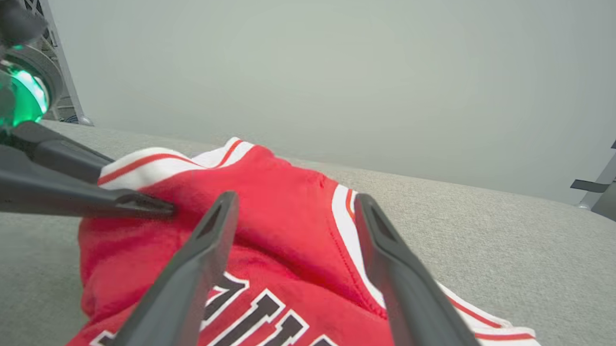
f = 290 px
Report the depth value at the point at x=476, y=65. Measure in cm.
50.8 centimeters
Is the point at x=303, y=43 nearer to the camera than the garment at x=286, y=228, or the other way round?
The garment at x=286, y=228
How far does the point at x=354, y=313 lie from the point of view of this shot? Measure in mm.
144 millimeters
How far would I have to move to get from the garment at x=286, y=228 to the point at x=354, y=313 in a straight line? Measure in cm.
5.6 centimeters
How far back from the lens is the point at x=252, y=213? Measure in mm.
168 millimeters
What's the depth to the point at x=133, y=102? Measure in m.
0.670 meters
